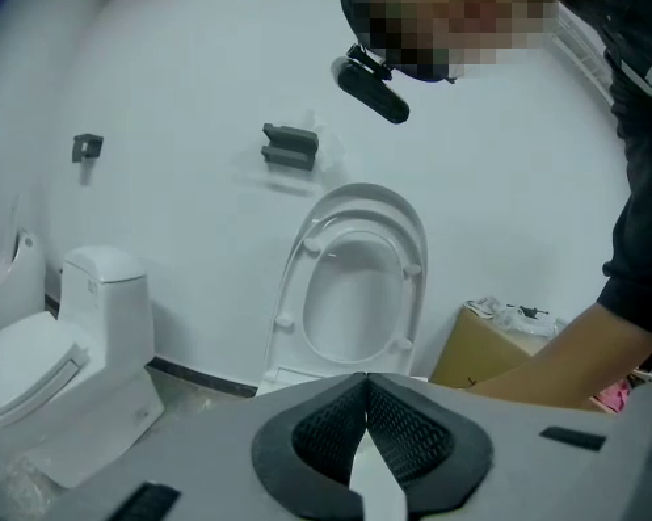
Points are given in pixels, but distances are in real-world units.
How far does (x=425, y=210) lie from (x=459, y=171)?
0.700 feet

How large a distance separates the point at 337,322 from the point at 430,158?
64.9 cm

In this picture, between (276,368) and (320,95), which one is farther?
(320,95)

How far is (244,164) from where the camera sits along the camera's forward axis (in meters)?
0.676

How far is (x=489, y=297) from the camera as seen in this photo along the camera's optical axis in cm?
70.3

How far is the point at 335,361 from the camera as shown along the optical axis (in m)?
0.471

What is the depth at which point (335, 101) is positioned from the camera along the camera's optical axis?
0.589 meters

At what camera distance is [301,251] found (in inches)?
18.46

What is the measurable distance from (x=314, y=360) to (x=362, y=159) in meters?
0.644

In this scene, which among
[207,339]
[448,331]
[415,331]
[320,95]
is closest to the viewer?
[415,331]

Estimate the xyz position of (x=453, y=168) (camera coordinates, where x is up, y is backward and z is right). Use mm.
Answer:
(357, -610, 461)

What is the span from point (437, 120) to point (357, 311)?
0.733 m

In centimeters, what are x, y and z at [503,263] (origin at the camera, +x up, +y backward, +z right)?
(0.2, -67.0, 78.7)

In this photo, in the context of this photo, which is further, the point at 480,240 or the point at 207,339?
the point at 207,339

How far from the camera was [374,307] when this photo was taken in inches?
19.97

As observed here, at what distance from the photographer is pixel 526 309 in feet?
2.208

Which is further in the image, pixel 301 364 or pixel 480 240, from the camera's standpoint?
pixel 480 240

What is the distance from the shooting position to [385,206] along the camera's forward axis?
0.496 m

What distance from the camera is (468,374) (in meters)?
0.581

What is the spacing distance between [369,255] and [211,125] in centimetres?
75.1

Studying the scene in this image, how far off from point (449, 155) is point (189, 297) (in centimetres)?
122.0

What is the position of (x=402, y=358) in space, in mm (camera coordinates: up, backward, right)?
(-257, -448, 192)

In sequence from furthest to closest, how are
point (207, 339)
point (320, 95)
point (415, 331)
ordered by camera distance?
point (207, 339) → point (320, 95) → point (415, 331)
